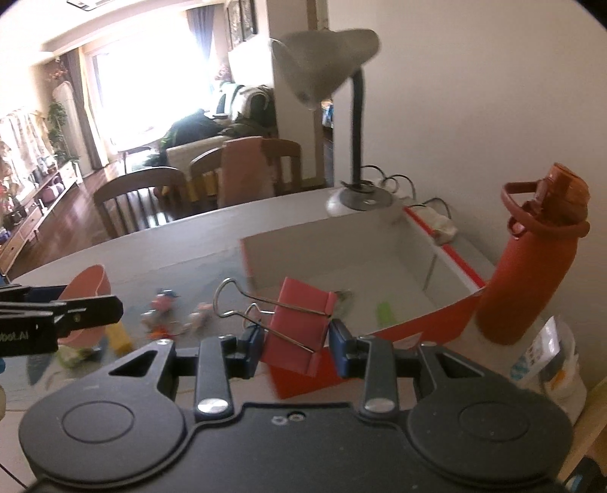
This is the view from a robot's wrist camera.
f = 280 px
Measured from the camera, is the surface at (x=70, y=322) farther than the surface at (x=217, y=349)?
Answer:
Yes
Measured from the camera, is the surface at (x=294, y=55) farther than the surface at (x=446, y=85)?
Answer:
No
Measured from the camera, is the surface at (x=519, y=168) farther than the surface at (x=162, y=38)?
Answer:
No
how far the surface at (x=70, y=322) from the surface at (x=322, y=179)
Tell me briefly.
Answer:
The surface at (x=322, y=179) lies at a distance from the surface at (x=70, y=322) of about 239.5 cm.
